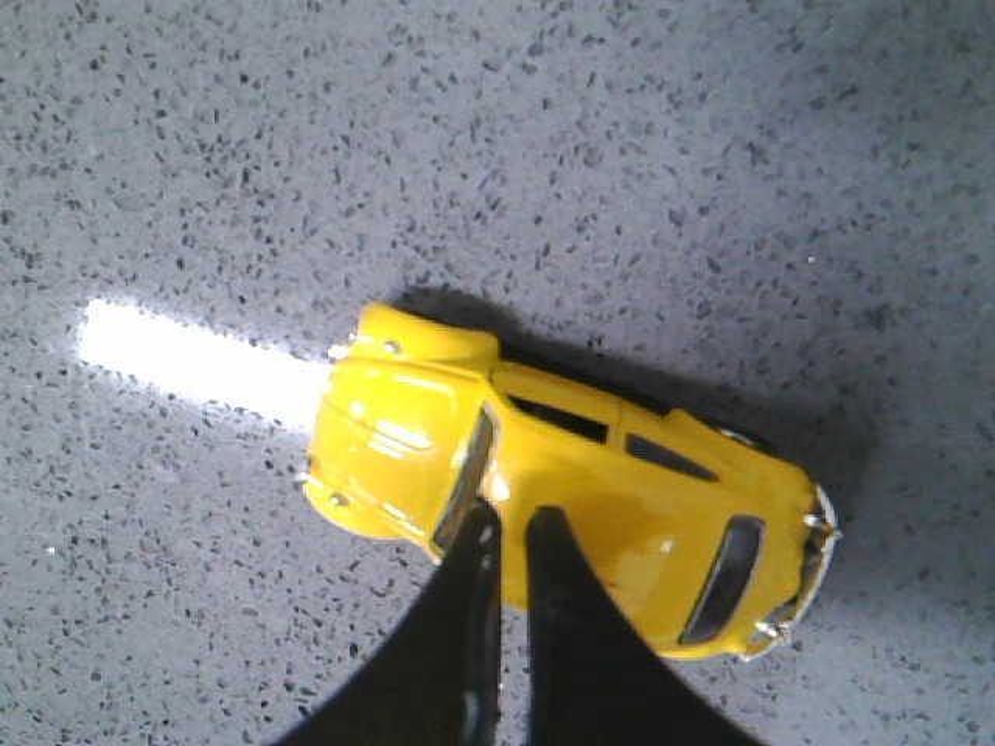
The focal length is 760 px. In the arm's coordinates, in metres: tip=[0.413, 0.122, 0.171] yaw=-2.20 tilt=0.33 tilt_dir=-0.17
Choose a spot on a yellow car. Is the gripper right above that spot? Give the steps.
Yellow car: pixel (706, 535)
Where the gripper would land: (518, 537)
Error right in the image ≈ 0.031 m
Error up in the image ≈ -0.002 m
Image right, in the arm's axes = (cos(yaw), sin(yaw)) = (cos(-2.20), sin(-2.20)) = (-0.589, -0.808)
Image up, in the arm's axes = (-sin(yaw), cos(yaw)) = (0.808, -0.589)
Move = error right × image right + error up × image up = 0.031 × (-0.589, -0.808) + (-0.002) × (0.808, -0.589) = (-0.020, -0.024) m
Target = tip + move = (0.413, 0.122) + (-0.020, -0.024) = (0.393, 0.098) m
Length of the move = √((-0.020)² + (-0.024)²) = 0.031 m
Lined up (within 0.02 m)? 0.031 ≥ 0.02, so no
